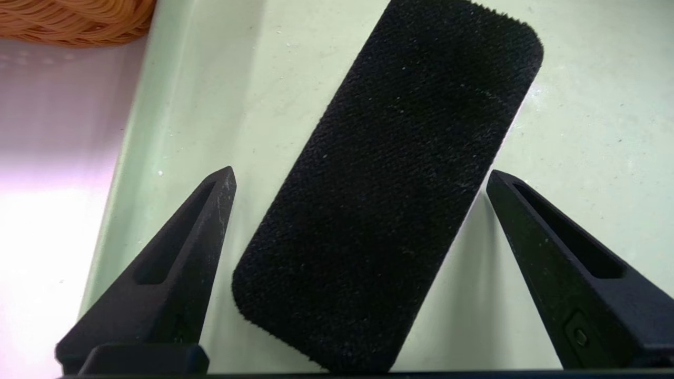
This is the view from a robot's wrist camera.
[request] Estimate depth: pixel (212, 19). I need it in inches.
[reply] About 6.1 in
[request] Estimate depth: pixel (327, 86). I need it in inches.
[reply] About 5.7 in
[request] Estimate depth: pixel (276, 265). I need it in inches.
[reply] About 4.1 in
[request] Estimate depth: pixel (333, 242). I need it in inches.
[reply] About 4.2 in
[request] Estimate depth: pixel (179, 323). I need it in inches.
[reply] About 3.0 in
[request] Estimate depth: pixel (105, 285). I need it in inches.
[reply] About 5.2 in
